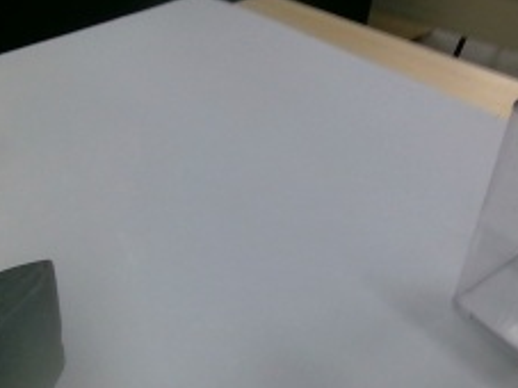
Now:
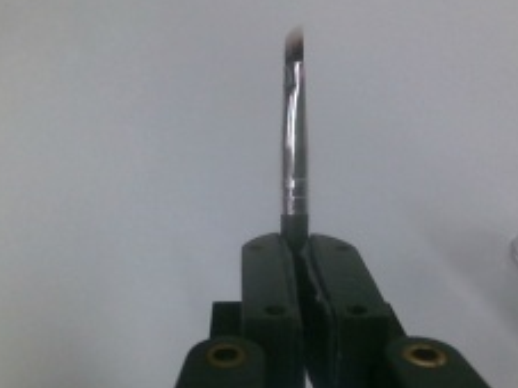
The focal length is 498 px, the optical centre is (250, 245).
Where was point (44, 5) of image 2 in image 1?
[37, 141]
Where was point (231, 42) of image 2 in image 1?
[202, 159]
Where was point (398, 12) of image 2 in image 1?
[336, 128]
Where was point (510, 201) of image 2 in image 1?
[446, 265]
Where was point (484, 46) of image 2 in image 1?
[408, 149]
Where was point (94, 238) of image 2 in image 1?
[98, 327]
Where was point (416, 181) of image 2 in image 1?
[369, 256]
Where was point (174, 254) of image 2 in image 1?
[171, 334]
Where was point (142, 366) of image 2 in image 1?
out of view
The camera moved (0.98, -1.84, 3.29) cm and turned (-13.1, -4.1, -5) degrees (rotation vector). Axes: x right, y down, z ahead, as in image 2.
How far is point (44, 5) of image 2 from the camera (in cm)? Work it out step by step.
Same point in image 1: (37, 141)
Lens distortion: small
Without the rotation = (37, 141) rotated by (13.1, 4.1, 5) degrees = (78, 1)
Disparity in x = 78 - 44 = 34 px
Pixels from centre = 78 - 250 = -172 px
Depth = (focal length * move right - pixels from centre * move ahead) / disparity = (498 * 0.98 - (-172) * 3.29) / 34 = (488.04 - (-565.88)) / 34 = 1053.92 / 34 = 31.0 cm
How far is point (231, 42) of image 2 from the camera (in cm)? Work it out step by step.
Same point in image 1: (202, 159)
Lens distortion: small
Without the rotation = (202, 159) rotated by (13.1, 4.1, 5) degrees = (249, 33)
Disparity in x = 249 - 231 = 18 px
Pixels from centre = 249 - 250 = -1 px
Depth = (focal length * move right - pixels from centre * move ahead) / disparity = (498 * 0.98 - (-1) * 3.29) / 18 = (488.04 - (-3.29)) / 18 = 491.33 / 18 = 27.3 cm
